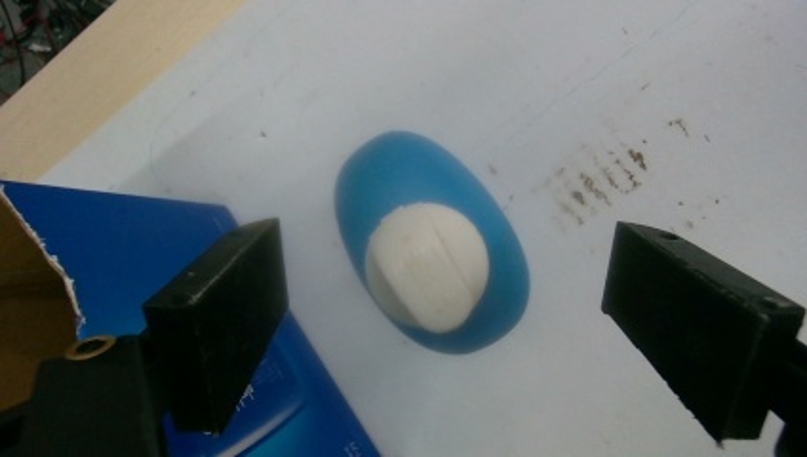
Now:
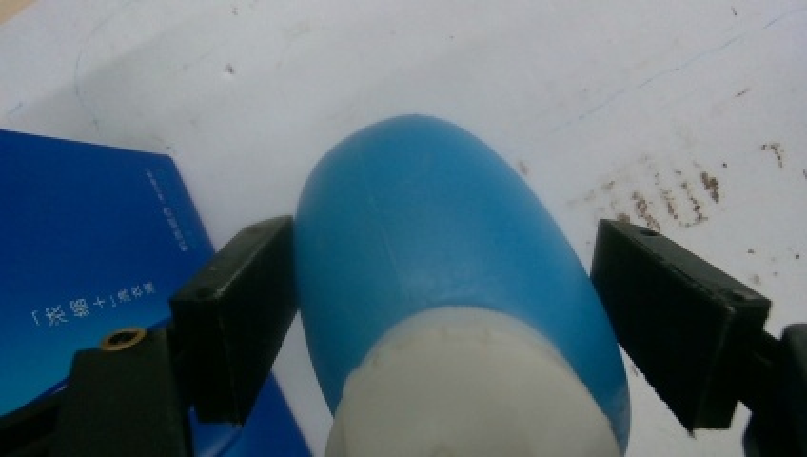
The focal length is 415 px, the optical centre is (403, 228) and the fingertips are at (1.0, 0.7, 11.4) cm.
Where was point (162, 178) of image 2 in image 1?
[223, 221]
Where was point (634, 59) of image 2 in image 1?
[560, 77]
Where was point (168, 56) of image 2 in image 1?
[216, 133]
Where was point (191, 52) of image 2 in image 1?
[233, 127]
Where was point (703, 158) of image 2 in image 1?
[627, 139]
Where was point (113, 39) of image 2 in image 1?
[175, 127]
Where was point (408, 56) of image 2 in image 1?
[392, 102]
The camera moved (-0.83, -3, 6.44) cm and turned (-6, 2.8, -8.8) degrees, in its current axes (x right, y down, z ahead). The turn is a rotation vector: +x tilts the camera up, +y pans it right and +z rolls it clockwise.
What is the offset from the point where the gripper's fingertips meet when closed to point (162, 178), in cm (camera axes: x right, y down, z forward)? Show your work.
Match in image 1: (223, 221)
Lens distortion: small
Corrected for the turn = (223, 221) rotated by (6, -2.8, 8.8) degrees = (203, 147)
Shift in x = 203 - 162 = 41 px
Pixels from centre = 203 - 403 = -200 px
Depth = (focal length * move right - pixels from centre * move ahead) / shift = (415 * (-0.83) - (-200) * 6.44) / 41 = (-344.45 - (-1288)) / 41 = 943.55 / 41 = 23.0 cm
Right of the camera: about -13.5 cm
Down from the camera: about -2.9 cm
Offset = (right, down, depth) - fingertips = (-13.5, -2.9, 23.0) - (1.0, 0.7, 11.4) = (-14.5, -3.6, 11.6) cm
Between the fingers? no
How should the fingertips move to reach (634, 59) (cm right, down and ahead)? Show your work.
Match in image 1: (560, 77)
Lens distortion: small
Corrected for the turn = (560, 77) rotated by (6, -2.8, 8.8) degrees = (568, 55)
Shift in x = 568 - 634 = -66 px
Pixels from centre = 568 - 403 = 165 px
Depth = (focal length * move right - pixels from centre * move ahead) / shift = (415 * (-0.83) - 165 * 6.44) / (-66) = (-344.45 - 1062.6) / (-66) = -1407.05 / (-66) = 21.3 cm
Right of the camera = (x - centre x) * depth / focal length = (634 - 403) * 21.3 / 415 = 11.9 cm
Down from the camera = (y - centre y) * depth / focal length = (59 - 228) * 21.3 / 415 = -8.7 cm
Offset = (right, down, depth) - fingertips = (11.9, -8.7, 21.3) - (1.0, 0.7, 11.4) = (10.9, -9.4, 9.9) cm
Between the fingers? no
